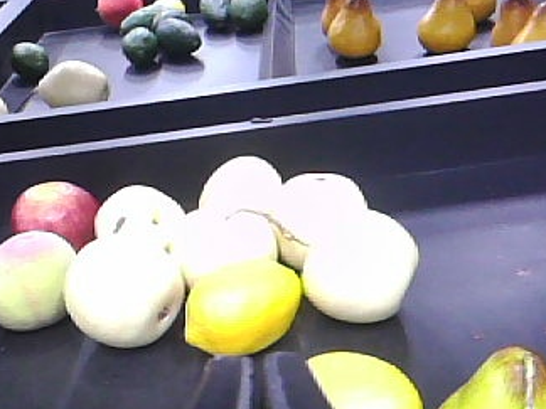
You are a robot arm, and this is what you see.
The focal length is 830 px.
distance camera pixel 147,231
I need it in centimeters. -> 66.5 centimeters
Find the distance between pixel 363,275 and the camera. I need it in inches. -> 22.5 inches
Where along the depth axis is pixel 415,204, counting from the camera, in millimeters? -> 767 millimeters
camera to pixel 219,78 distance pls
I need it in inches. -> 46.6 inches
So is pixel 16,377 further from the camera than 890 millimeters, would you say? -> no
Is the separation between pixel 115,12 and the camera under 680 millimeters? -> no
